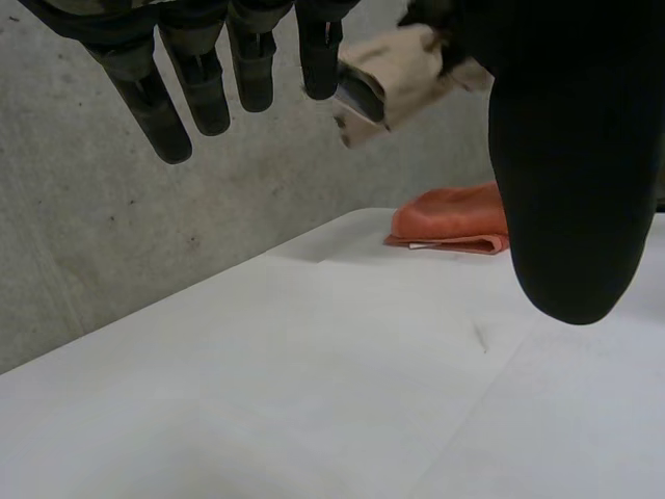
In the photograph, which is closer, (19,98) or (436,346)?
(436,346)

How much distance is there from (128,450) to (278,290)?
305 millimetres

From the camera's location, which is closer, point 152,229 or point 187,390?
point 187,390

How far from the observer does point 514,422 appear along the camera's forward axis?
0.294 meters

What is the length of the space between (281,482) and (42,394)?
13.76 inches

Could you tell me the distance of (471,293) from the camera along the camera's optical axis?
1.591 ft

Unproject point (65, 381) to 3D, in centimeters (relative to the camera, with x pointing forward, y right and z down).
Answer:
(48.6, -32.2, 15.4)

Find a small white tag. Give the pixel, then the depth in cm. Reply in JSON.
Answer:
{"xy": [421, 245], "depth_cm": 65.0}

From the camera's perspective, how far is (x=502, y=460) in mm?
268

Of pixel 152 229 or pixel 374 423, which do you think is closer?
pixel 374 423

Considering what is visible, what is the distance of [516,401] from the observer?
0.313 metres

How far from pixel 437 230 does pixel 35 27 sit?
615 mm

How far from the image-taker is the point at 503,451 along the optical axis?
27.4cm

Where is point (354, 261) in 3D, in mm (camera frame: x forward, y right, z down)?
(660, 34, 14)

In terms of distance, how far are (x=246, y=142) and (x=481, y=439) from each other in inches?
25.67

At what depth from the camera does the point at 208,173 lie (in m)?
0.724

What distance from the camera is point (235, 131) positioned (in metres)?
0.754

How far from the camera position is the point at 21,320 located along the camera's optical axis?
0.550 metres
